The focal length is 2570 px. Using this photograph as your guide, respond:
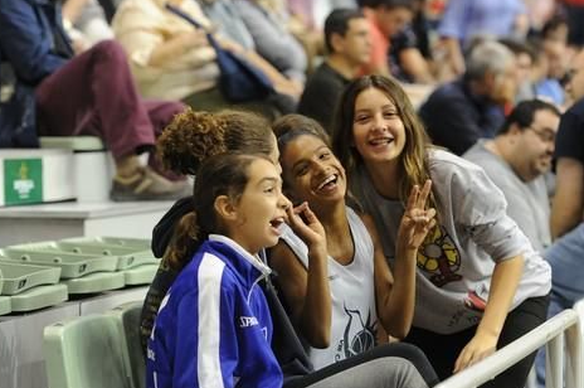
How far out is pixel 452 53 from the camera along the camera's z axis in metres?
17.5

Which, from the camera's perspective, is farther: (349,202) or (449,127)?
(449,127)

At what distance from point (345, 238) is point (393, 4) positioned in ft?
26.0

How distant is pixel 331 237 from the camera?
6.21 metres

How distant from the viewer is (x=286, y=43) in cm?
1301

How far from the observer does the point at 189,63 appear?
36.2ft

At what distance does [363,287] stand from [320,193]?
0.30 metres

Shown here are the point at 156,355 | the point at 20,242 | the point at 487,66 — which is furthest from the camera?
the point at 487,66

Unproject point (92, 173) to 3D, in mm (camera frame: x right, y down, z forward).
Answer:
(-767, -80, 9911)

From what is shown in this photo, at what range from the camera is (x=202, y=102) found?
11236mm

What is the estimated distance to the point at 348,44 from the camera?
10.9 m

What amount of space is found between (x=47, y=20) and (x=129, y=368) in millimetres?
4351

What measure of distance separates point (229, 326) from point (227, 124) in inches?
32.8

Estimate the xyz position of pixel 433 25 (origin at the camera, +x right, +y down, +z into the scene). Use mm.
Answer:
(1145, -1358, 20804)

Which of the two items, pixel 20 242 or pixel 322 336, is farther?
pixel 20 242

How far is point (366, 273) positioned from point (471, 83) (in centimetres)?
542

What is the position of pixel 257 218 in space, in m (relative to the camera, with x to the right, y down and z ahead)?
(-0.07, 0.05, 5.17)

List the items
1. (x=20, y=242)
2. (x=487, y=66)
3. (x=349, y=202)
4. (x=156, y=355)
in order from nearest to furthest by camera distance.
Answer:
(x=156, y=355) < (x=349, y=202) < (x=20, y=242) < (x=487, y=66)

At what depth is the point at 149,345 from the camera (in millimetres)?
5042

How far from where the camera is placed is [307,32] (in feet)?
49.2

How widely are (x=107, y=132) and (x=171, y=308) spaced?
15.9 feet

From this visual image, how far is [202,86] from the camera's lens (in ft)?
36.7

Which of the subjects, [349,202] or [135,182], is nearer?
[349,202]
